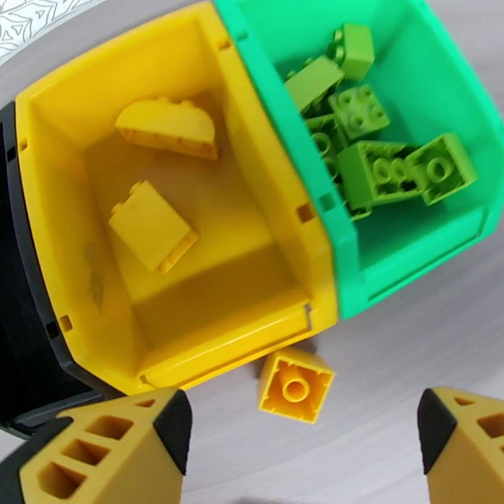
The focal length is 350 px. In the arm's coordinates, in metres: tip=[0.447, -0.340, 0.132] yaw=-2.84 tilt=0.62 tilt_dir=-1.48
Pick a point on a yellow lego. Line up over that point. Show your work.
Yellow lego: at (296, 385)
Where the gripper would land: (273, 363)
Offset right in the image ≈ 0.012 m
Offset up in the image ≈ -0.013 m
Image right, in the arm's axes = (cos(yaw), sin(yaw)) = (cos(-2.84), sin(-2.84)) = (-0.955, -0.297)
Image up, in the arm's axes = (-sin(yaw), cos(yaw)) = (0.297, -0.955)
Move = offset right · image right + offset up · image up = 0.012 · (-0.955, -0.297) + (-0.013) · (0.297, -0.955) = (-0.015, 0.009) m
Goal = tip + move = (0.447, -0.340) + (-0.015, 0.009) = (0.432, -0.331) m
Distance to move = √((-0.015)² + 0.009²) = 0.017 m
Lined up to begin with (within 0.02 m)? 0.017 < 0.02, so yes
